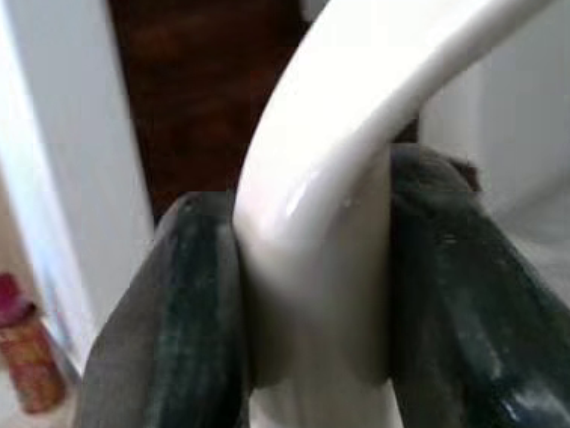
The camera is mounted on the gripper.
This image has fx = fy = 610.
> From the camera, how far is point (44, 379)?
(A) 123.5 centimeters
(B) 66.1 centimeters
(A)
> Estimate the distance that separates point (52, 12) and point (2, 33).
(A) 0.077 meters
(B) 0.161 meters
(A)
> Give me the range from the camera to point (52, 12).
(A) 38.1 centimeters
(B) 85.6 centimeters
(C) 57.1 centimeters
(B)
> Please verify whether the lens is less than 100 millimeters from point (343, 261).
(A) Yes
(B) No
(A)
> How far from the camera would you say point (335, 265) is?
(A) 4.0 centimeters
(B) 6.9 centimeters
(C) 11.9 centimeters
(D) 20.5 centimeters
(B)
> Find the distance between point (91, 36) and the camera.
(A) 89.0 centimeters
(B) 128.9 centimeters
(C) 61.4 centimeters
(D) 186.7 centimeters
(A)
